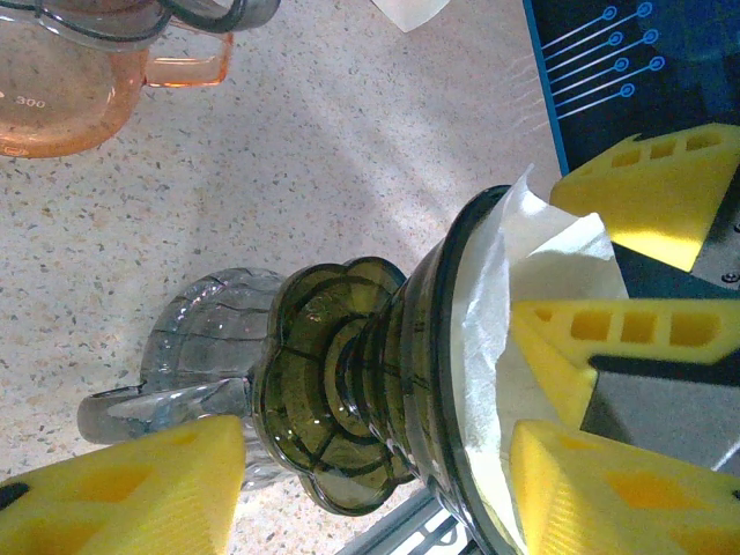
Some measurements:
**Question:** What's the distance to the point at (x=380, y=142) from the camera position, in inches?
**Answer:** 14.3

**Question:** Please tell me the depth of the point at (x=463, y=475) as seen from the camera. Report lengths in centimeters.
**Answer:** 8.7

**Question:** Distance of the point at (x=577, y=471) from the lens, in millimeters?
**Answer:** 68

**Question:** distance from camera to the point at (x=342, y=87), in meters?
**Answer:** 0.341

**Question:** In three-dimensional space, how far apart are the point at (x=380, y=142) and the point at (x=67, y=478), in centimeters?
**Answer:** 33.2

